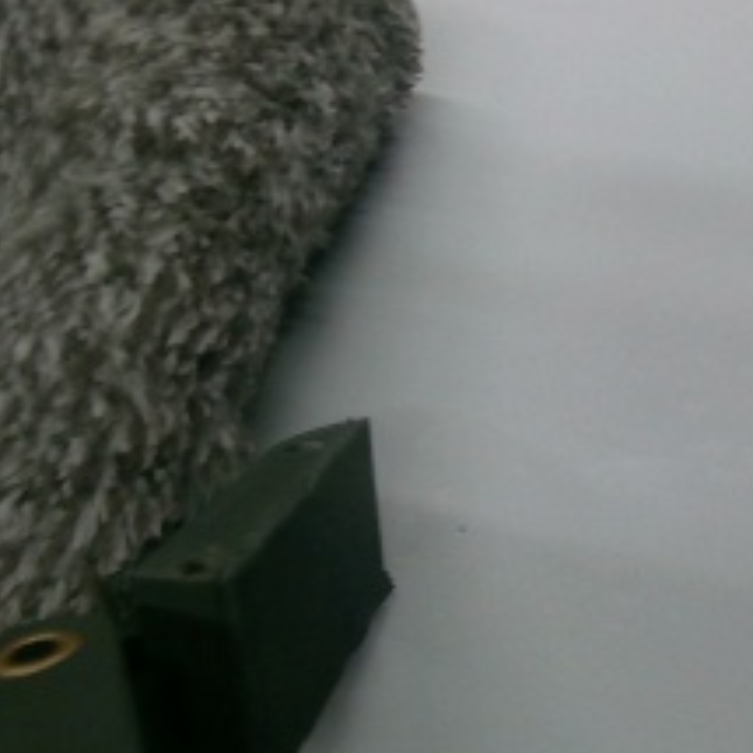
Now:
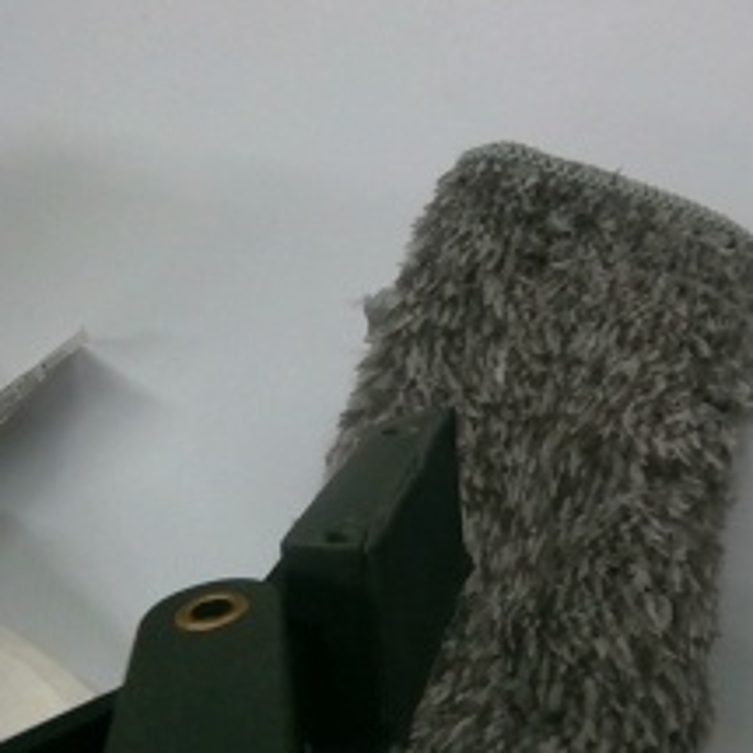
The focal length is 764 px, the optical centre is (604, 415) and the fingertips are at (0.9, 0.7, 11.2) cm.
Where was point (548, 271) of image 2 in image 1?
out of view
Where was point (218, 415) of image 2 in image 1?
out of view
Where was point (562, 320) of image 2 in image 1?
out of view
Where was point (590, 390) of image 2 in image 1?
[95, 71]
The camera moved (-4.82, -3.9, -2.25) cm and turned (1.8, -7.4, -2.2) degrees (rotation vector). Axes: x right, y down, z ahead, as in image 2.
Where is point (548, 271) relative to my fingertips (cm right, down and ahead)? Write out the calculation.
In image 1: out of view, so can't triangulate
Depth by eye: about 14.1 cm
Right of the camera = (x - centre x) * depth / focal length = (548 - 604) * 14.1 / 764 = -1.0 cm
Down from the camera = (y - centre y) * depth / focal length = (271 - 415) * 14.1 / 764 = -2.7 cm
Offset = (right, down, depth) - fingertips = (-1.0, -2.7, 14.1) - (0.9, 0.7, 11.2) = (-1.9, -3.4, 2.9) cm
If I closed now, would that point be between the fingertips? no
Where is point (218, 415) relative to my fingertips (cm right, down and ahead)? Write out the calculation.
In image 1: out of view, so can't triangulate
Depth by eye: about 18.3 cm
Right of the camera = (x - centre x) * depth / focal length = (218 - 604) * 18.3 / 764 = -9.2 cm
Down from the camera = (y - centre y) * depth / focal length = (415 - 415) * 18.3 / 764 = 0.0 cm
Offset = (right, down, depth) - fingertips = (-9.2, 0.0, 18.3) - (0.9, 0.7, 11.2) = (-10.1, -0.7, 7.1) cm
If I closed now, would that point be between the fingertips? no
